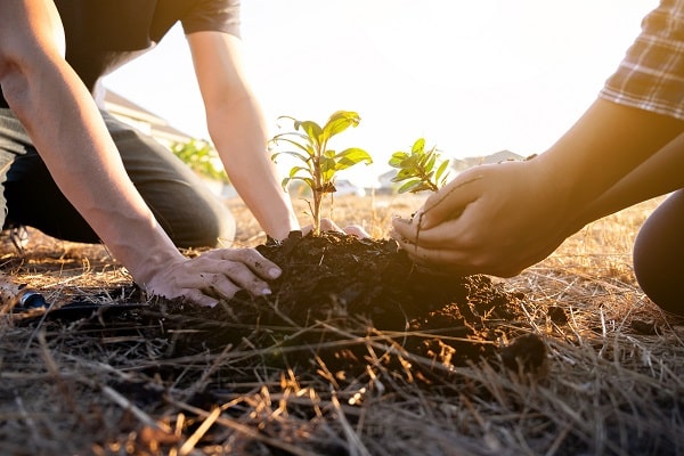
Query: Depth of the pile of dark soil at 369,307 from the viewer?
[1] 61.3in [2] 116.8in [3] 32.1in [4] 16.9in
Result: 3
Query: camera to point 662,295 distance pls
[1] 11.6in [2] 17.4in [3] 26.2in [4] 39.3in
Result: 4
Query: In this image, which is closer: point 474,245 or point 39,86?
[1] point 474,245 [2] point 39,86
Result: 1
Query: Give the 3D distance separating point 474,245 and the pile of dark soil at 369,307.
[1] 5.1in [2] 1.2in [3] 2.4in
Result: 1
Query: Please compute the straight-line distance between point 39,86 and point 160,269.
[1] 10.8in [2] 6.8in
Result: 1
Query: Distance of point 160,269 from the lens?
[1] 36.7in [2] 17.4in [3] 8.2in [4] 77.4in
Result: 1
